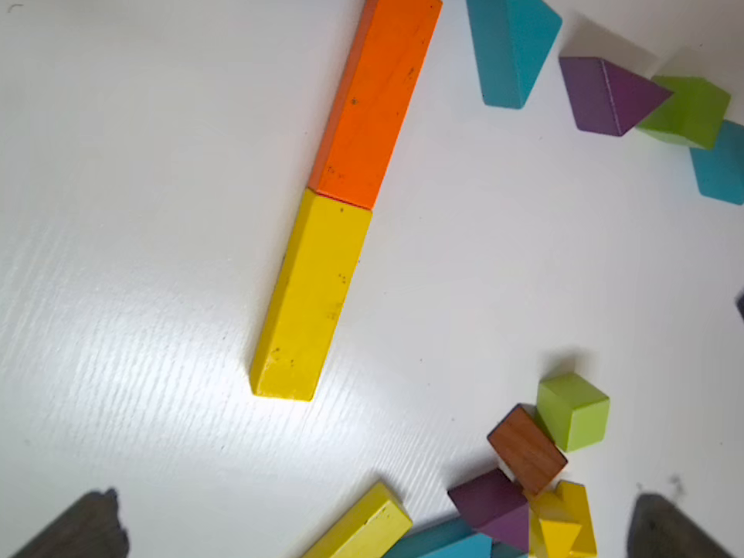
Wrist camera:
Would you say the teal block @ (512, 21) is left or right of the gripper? right
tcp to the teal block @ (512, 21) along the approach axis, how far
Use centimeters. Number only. 16.9
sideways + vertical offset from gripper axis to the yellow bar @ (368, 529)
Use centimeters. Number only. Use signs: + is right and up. (-0.3, -17.6)
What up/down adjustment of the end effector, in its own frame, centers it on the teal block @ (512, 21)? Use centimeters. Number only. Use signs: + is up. 6.2
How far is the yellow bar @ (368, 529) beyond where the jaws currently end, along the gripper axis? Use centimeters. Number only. 11.9
